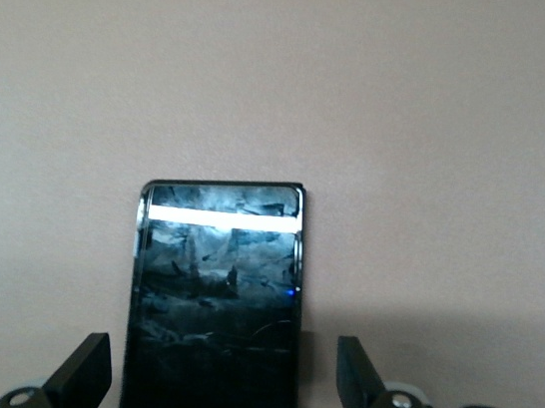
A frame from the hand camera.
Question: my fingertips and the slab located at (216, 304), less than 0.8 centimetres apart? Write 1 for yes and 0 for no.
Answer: 0

